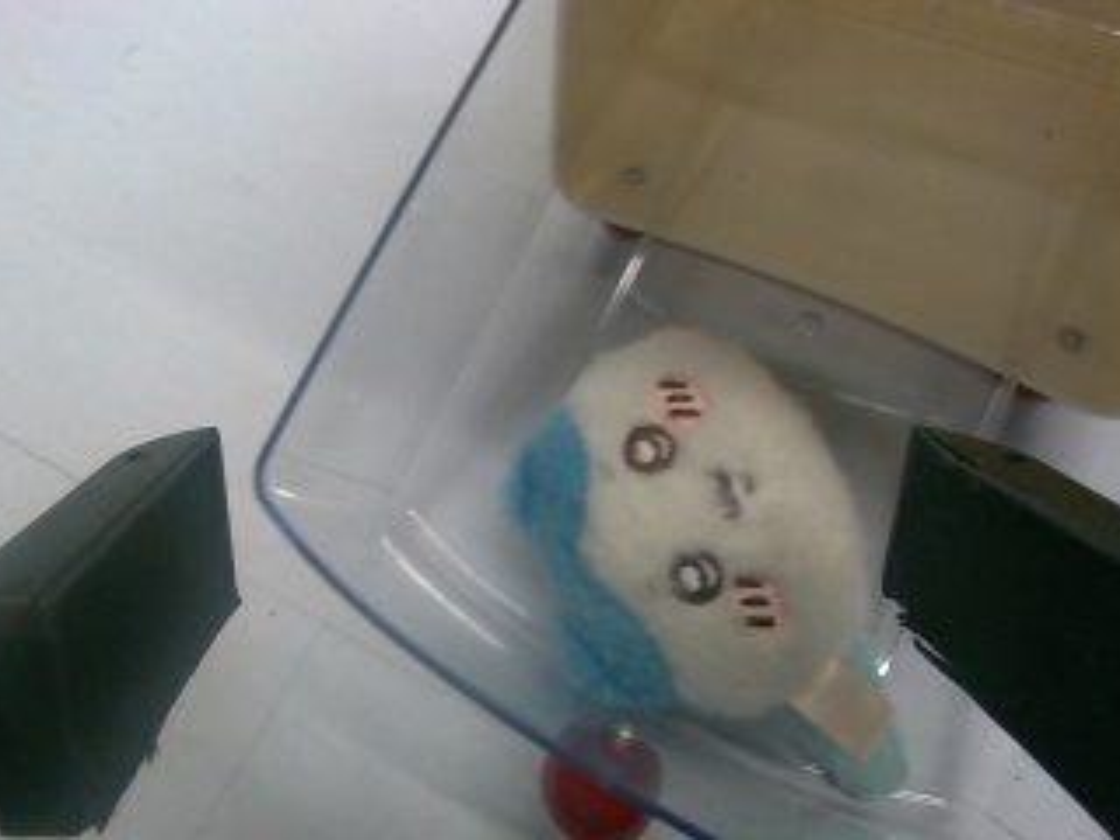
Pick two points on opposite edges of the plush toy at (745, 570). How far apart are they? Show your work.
Actual span ≈ 5.0 cm
Edges: (561, 633), (859, 532)
Span in the image = sqrt((859 - 561)^2 + (633 - 532)^2) = 315 px
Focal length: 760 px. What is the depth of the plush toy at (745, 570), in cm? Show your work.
Distance = focal length * actual span / span in the image = 760 * 5.0 / 315 = 12.1 cm
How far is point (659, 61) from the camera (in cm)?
18.0
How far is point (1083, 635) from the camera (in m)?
0.067
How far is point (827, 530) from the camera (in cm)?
11.5
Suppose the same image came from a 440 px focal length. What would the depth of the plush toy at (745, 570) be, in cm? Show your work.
Distance = focal length * actual span / span in the image = 440 * 5.0 / 315 = 7.0 cm
